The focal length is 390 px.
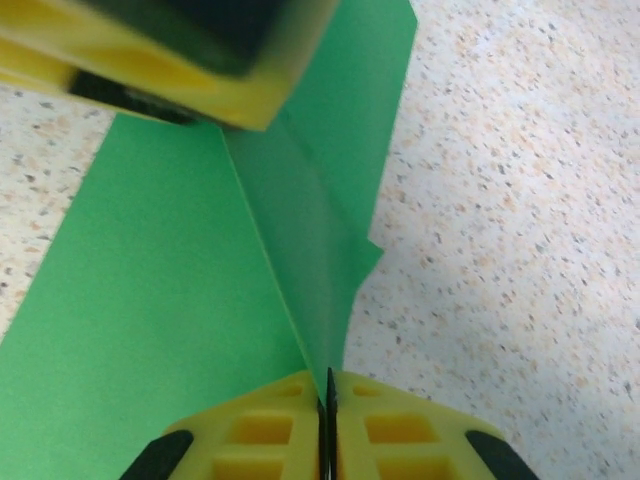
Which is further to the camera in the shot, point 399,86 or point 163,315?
point 399,86

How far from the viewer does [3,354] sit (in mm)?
111

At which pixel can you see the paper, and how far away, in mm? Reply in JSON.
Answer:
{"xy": [181, 300], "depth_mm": 127}

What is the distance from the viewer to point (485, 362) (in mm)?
155

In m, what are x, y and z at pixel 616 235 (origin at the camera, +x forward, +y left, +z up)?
(0.193, -0.147, 0.004)

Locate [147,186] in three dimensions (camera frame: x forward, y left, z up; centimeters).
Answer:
(13.2, 5.9, 2.0)

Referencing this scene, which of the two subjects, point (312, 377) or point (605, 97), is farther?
point (605, 97)

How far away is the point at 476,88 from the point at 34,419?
0.216m

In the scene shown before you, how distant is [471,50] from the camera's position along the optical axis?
0.641 ft

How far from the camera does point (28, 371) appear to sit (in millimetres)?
111

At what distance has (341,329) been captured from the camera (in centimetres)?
13.9

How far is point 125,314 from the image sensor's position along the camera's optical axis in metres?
0.121

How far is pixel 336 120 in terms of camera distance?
0.157 meters

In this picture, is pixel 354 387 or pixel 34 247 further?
pixel 34 247

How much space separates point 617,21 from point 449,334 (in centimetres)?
23.2

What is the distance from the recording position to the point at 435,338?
15.1cm

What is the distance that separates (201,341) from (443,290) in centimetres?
9.4

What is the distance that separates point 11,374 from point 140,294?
4.0 cm
